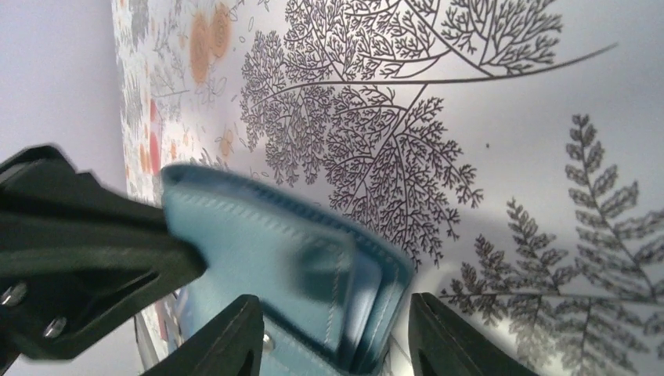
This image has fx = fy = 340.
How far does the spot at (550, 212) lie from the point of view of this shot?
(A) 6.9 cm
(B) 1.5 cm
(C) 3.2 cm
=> A
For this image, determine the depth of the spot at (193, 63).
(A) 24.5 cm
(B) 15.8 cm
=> A
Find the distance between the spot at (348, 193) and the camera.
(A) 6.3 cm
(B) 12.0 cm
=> B
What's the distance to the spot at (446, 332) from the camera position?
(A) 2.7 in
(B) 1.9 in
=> A
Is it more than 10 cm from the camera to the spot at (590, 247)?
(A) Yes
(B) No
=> B
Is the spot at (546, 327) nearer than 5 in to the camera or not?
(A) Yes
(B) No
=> A
